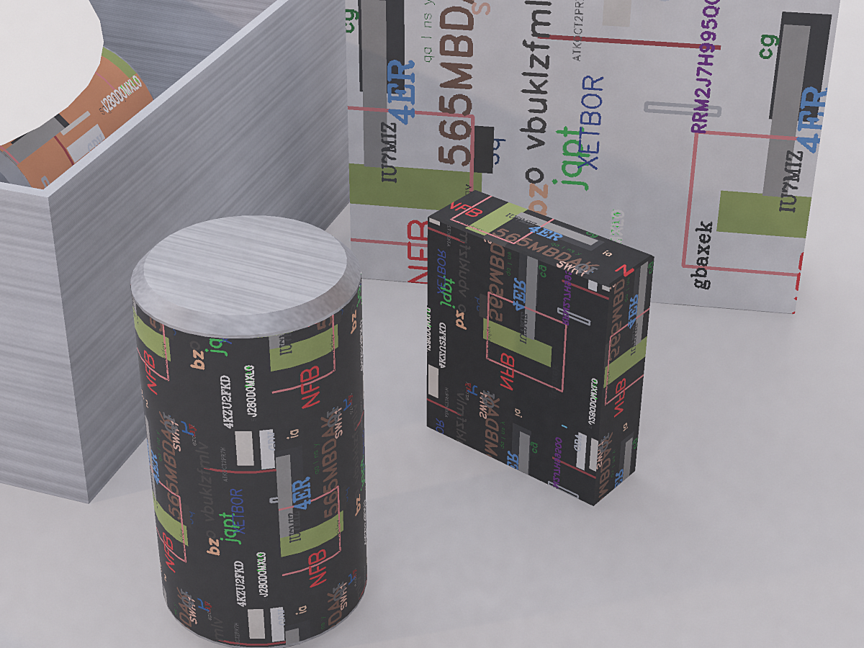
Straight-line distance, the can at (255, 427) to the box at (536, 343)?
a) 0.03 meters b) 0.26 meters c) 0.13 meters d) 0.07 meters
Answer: c
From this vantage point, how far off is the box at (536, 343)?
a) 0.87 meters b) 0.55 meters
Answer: b
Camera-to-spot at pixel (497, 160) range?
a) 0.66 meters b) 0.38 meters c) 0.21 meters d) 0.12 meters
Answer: a
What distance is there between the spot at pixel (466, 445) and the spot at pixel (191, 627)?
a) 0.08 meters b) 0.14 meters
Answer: b
